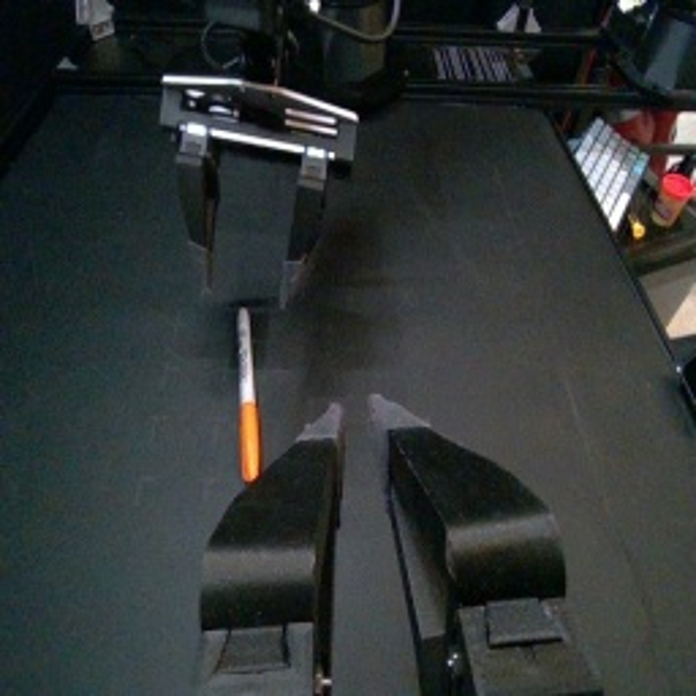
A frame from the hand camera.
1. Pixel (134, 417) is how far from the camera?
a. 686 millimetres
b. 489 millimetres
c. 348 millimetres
c
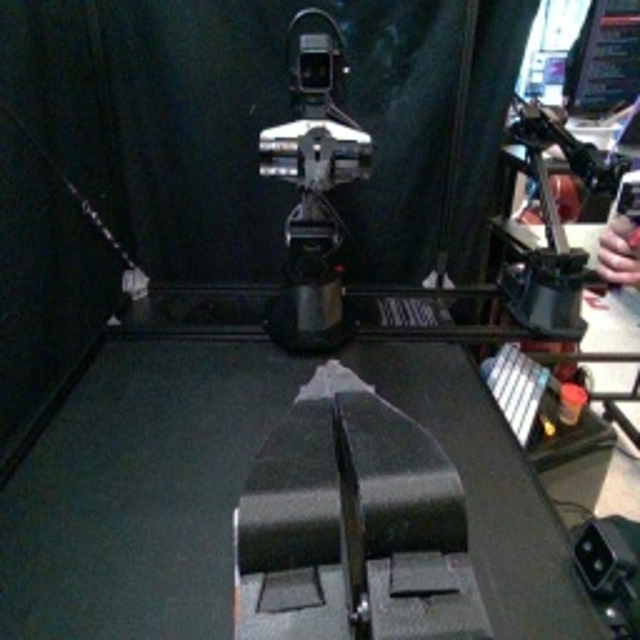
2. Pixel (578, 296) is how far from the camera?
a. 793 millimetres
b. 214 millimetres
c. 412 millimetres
a
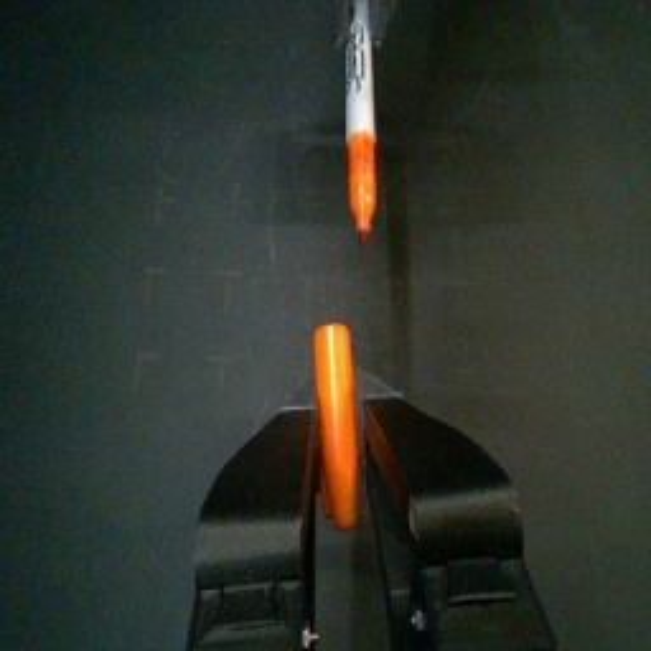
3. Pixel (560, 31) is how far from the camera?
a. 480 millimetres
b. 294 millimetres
b
